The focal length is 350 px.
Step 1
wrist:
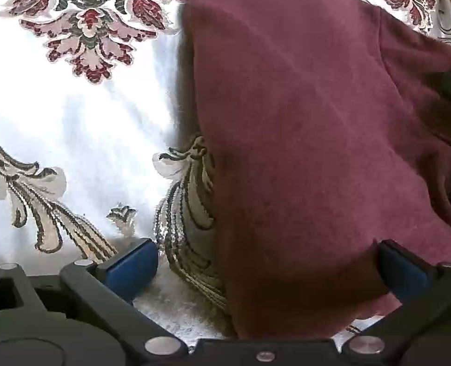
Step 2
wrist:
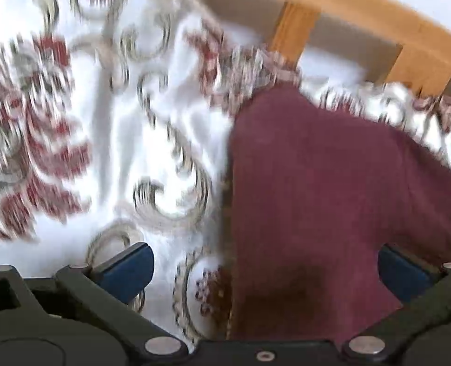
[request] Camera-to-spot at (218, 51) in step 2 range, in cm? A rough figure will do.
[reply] ~39 cm
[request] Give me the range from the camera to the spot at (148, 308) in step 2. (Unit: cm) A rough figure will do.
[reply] ~22 cm
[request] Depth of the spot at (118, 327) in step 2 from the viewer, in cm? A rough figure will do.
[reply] ~7 cm
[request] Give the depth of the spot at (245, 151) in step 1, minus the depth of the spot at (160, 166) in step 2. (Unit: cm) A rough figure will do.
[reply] -13 cm
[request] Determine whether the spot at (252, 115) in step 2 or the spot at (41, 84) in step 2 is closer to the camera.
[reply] The spot at (41, 84) in step 2
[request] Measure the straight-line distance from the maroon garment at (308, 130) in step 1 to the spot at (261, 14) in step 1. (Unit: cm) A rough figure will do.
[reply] ~8 cm
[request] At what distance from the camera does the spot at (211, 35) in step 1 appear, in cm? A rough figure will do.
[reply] ~18 cm
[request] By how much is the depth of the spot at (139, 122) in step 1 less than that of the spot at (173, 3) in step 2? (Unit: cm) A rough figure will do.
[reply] 18 cm
